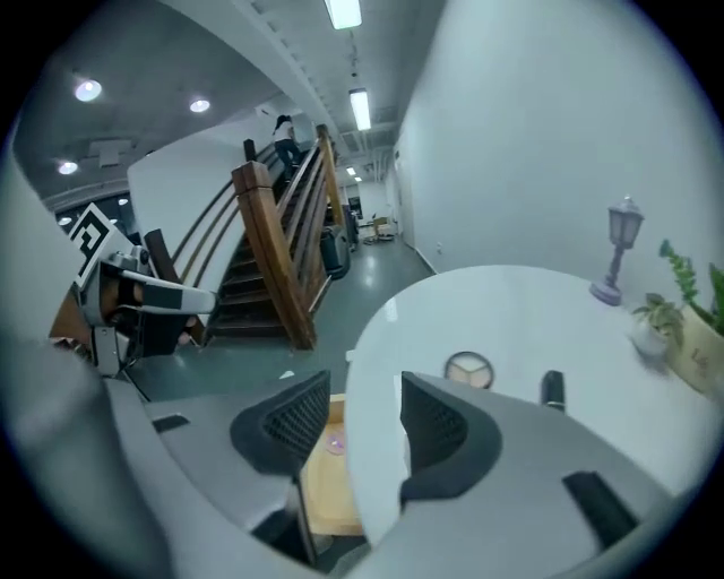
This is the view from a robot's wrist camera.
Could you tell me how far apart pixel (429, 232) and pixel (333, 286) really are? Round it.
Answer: 140 cm
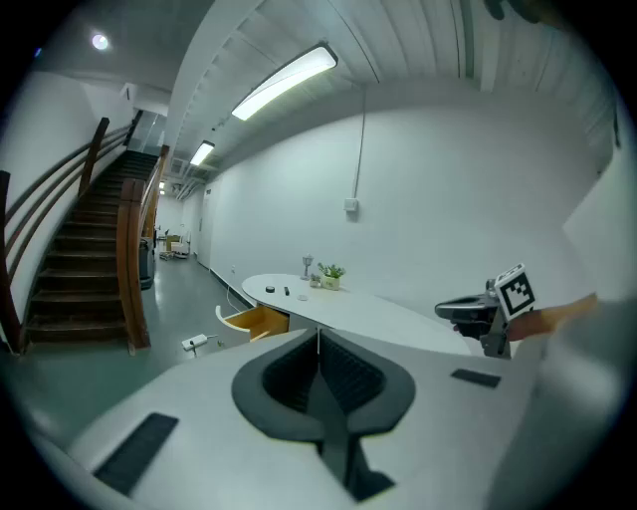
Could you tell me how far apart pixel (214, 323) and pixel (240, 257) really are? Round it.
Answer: 94 cm
